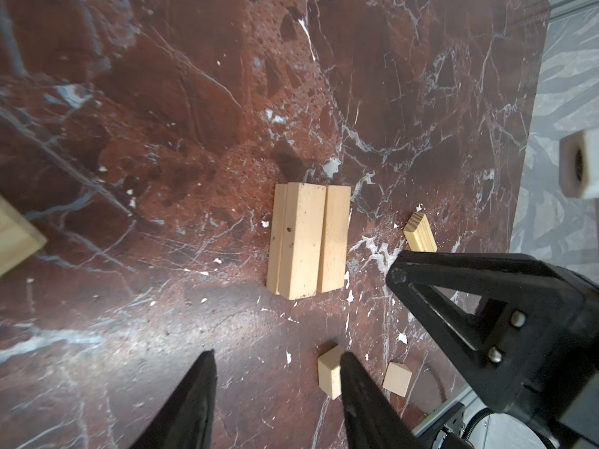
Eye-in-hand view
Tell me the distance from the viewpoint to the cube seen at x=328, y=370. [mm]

231 mm

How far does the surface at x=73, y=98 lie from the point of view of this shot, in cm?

11.2 cm

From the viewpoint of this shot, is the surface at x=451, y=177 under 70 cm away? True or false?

True

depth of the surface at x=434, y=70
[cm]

30.5 cm

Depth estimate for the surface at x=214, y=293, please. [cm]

16.8 cm

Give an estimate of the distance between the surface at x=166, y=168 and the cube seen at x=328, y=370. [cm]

20.6 cm

